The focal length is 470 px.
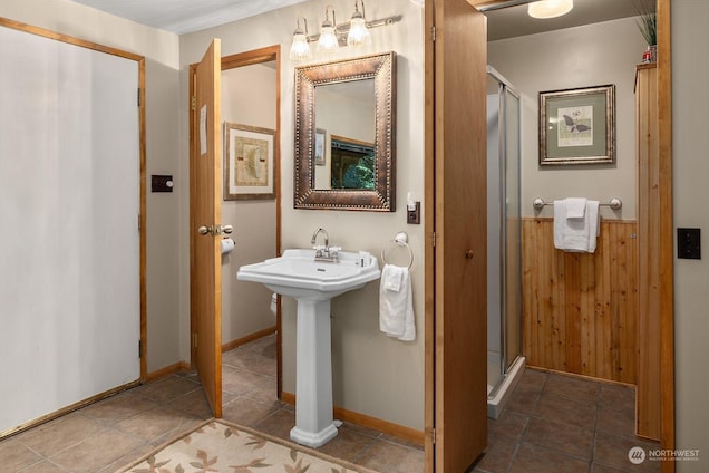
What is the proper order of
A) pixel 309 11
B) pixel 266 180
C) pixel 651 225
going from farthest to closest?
pixel 266 180 > pixel 309 11 > pixel 651 225

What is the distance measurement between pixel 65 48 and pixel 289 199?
1.55 metres

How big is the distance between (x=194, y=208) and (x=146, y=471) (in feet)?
5.77

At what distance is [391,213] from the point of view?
8.29 ft

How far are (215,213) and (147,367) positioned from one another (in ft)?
4.57

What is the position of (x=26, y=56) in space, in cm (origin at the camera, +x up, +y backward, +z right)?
(98, -256, -179)

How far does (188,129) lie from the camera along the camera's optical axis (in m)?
3.38

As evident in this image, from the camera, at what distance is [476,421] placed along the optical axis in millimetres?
2233

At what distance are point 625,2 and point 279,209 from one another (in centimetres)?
254

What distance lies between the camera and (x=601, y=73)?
10.9 feet

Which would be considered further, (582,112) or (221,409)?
(582,112)

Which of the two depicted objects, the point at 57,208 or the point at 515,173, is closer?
the point at 57,208

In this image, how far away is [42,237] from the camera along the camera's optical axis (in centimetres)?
266

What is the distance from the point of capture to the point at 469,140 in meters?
2.09

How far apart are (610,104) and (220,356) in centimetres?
309

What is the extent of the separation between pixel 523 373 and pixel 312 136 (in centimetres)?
233

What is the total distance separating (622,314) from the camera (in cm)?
332

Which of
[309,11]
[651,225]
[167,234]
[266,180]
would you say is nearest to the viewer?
[651,225]

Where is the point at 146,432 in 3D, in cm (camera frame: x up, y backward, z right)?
(-107, -258, -114)

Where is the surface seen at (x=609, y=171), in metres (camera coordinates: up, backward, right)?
(0.46, -3.33, 1.81)

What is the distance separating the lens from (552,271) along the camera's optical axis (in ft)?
11.6

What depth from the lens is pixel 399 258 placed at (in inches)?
99.3

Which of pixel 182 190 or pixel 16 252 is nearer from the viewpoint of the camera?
pixel 16 252
